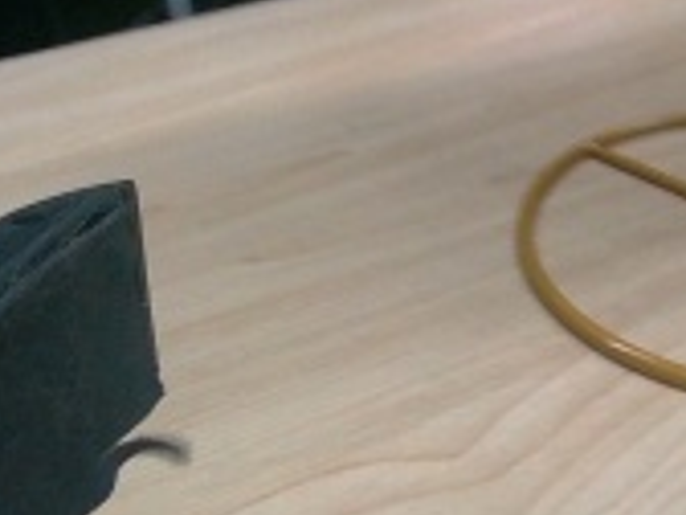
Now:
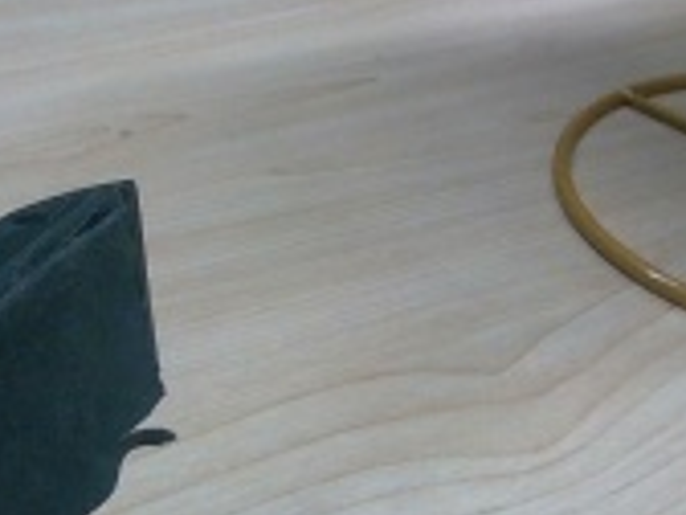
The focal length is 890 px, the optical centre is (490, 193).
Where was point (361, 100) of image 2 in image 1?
[334, 175]
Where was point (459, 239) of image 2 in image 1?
[424, 316]
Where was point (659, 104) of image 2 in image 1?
[623, 152]
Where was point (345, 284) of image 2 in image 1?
[313, 373]
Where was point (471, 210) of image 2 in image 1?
[437, 284]
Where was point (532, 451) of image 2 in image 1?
out of view
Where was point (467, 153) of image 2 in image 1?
[435, 223]
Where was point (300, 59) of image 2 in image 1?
[276, 135]
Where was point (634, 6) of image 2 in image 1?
[605, 46]
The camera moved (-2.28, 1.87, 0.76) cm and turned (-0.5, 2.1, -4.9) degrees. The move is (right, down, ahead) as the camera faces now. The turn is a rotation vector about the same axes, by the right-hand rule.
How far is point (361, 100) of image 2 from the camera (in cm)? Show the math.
In image 1: (334, 175)
Lens distortion: small
Without the rotation = (334, 175) rotated by (0.5, -2.1, 4.9) degrees = (303, 152)
Shift in x = 303 - 361 = -58 px
Pixels from centre = 303 - 490 = -187 px
Depth = (focal length * move right - pixels from centre * move ahead) / shift = (890 * (-2.28) - (-187) * 0.76) / (-58) = (-2029.2 - (-142.12)) / (-58) = -1887.08 / (-58) = 32.5 cm
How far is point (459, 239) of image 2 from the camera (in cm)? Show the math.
In image 1: (424, 316)
Lens distortion: small
Without the rotation = (424, 316) rotated by (0.5, -2.1, 4.9) degrees = (381, 301)
Shift in x = 381 - 459 = -78 px
Pixels from centre = 381 - 490 = -109 px
Depth = (focal length * move right - pixels from centre * move ahead) / shift = (890 * (-2.28) - (-109) * 0.76) / (-78) = (-2029.2 - (-82.84)) / (-78) = -1946.36 / (-78) = 25.0 cm
